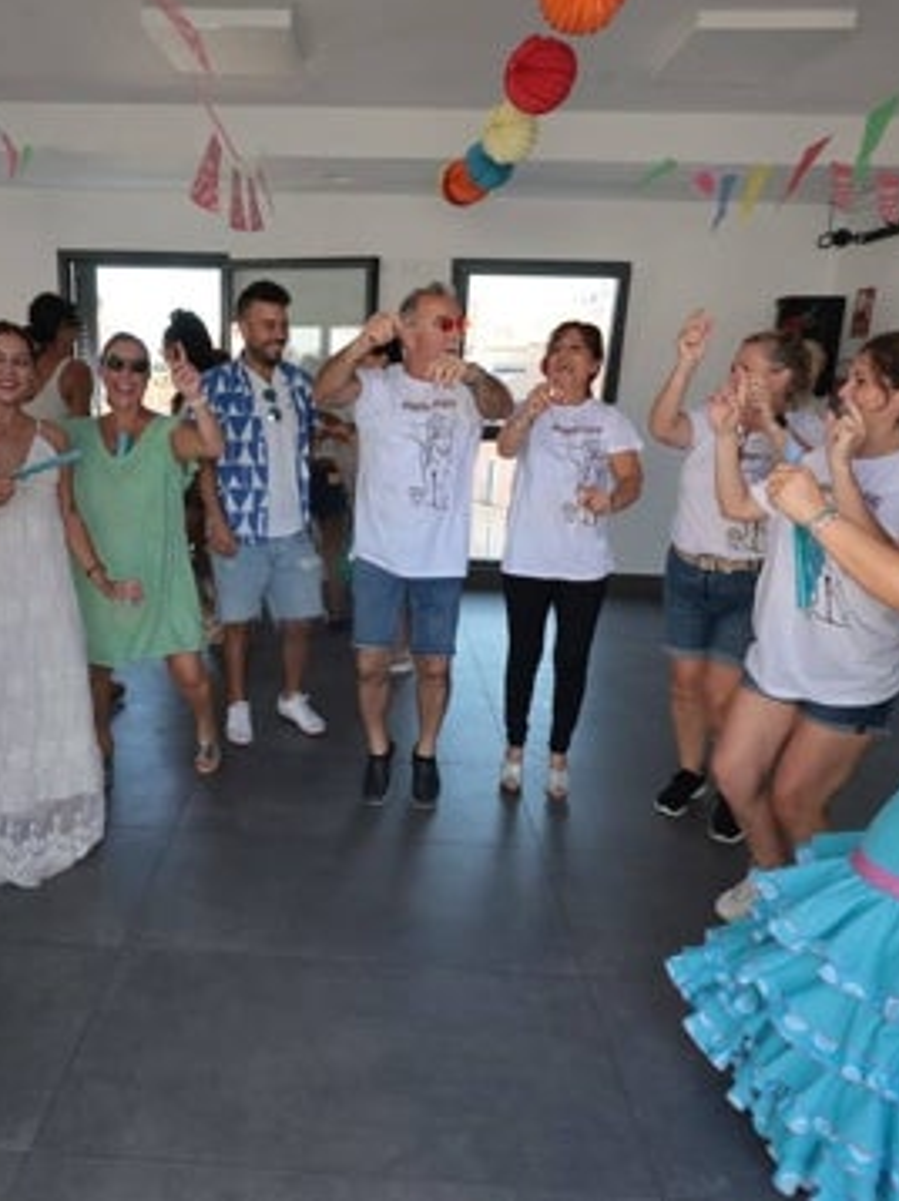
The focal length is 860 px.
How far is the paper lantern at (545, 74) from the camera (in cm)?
266.6
